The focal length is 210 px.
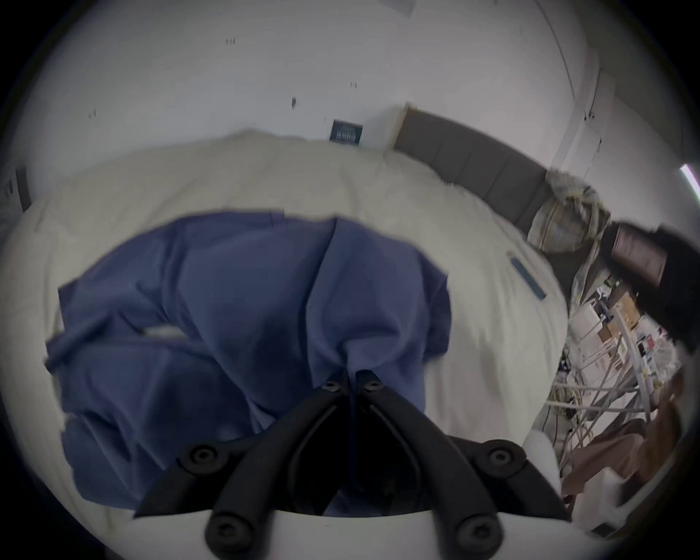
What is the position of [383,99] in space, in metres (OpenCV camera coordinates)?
(0.177, -0.975, 0.828)

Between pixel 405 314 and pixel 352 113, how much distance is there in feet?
3.703

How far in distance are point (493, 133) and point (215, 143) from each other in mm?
1716

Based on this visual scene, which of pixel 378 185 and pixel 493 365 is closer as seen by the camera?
pixel 493 365

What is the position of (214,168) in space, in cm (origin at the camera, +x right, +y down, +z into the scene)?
(-26.0, -21.4, 30.6)

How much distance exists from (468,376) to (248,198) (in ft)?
1.207

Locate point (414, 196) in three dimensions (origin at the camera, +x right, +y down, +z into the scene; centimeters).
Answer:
(15.5, -20.3, 46.2)

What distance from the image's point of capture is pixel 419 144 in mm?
841

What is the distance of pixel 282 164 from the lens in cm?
38.5

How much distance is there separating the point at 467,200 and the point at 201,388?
797 mm

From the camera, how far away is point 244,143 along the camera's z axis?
0.450 meters

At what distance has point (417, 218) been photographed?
0.383 meters

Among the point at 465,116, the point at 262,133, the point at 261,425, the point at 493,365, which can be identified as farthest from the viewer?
the point at 465,116

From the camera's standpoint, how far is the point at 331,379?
3.70 inches

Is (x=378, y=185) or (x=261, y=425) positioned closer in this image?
(x=261, y=425)

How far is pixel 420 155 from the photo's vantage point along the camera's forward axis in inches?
33.32

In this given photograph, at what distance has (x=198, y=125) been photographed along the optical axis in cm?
55.1

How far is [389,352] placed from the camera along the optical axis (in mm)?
121

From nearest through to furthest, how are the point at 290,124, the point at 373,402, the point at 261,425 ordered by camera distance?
1. the point at 373,402
2. the point at 261,425
3. the point at 290,124

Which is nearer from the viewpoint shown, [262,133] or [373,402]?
[373,402]

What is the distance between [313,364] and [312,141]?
28.46 inches

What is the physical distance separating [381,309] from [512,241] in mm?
634

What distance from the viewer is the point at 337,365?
0.378ft
